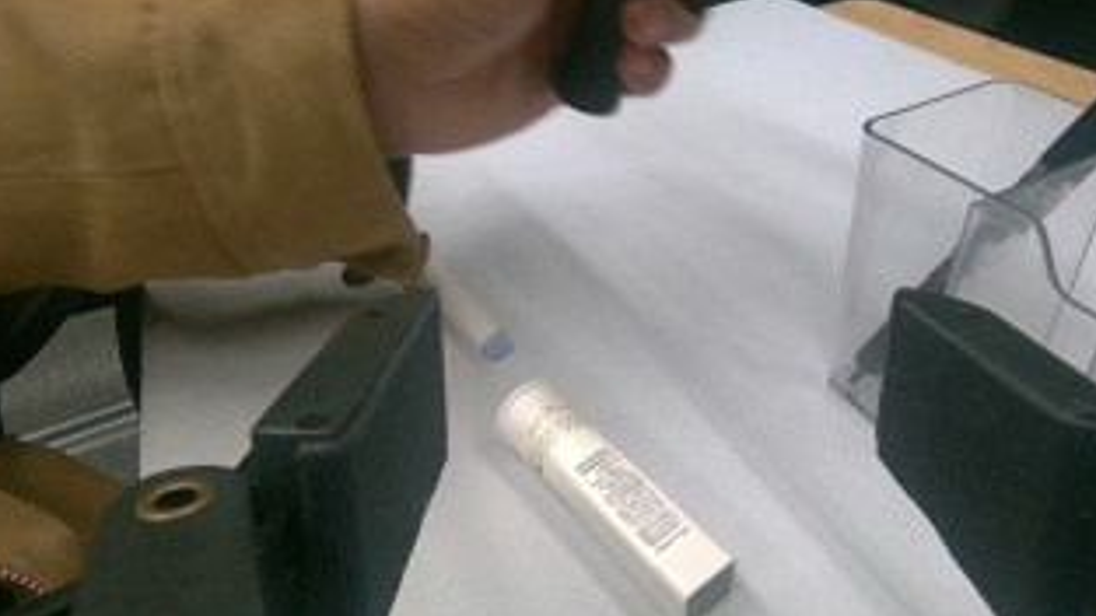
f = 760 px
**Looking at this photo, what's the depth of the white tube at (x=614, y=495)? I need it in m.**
approx. 0.220 m

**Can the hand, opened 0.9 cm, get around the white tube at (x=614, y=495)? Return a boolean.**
false

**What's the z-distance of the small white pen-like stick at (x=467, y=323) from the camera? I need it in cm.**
approx. 30.5 cm

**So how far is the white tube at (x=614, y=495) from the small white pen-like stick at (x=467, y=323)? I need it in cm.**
approx. 11.2 cm

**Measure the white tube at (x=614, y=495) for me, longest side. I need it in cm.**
approx. 8.9 cm

